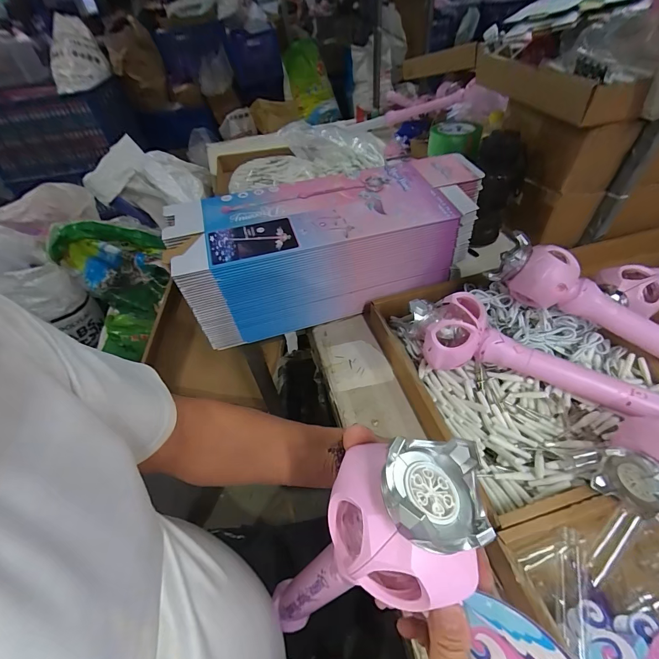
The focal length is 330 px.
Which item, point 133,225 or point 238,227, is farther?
point 133,225

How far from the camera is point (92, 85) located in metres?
2.025

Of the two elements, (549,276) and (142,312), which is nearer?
(549,276)

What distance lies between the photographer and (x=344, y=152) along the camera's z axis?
0.850 m

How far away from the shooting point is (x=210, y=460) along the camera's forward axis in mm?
344

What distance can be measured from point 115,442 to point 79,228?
3.701 ft

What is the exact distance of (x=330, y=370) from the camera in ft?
1.859

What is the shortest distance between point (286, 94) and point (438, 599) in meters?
2.875

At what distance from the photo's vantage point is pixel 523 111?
64.2cm

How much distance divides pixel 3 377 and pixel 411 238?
52.6cm

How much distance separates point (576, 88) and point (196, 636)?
82.9cm

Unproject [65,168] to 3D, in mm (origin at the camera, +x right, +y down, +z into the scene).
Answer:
(-1665, -1013, 2074)

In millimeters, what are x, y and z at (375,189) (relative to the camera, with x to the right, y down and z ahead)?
(84, -256, 602)

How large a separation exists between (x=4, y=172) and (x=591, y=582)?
3064 mm

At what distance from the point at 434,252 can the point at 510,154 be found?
0.779 feet

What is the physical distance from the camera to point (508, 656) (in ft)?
0.632

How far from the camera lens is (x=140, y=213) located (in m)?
1.153

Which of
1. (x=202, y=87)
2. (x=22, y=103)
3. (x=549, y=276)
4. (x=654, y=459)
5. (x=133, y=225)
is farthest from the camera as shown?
(x=202, y=87)

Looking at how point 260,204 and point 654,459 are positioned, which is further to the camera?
point 260,204

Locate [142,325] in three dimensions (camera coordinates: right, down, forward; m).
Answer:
(-0.583, -0.011, 1.025)

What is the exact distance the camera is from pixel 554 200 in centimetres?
62.8

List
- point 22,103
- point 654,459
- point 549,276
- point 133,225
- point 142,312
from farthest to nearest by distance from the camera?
point 22,103 > point 133,225 > point 142,312 > point 549,276 > point 654,459

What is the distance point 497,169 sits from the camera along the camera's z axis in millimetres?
636
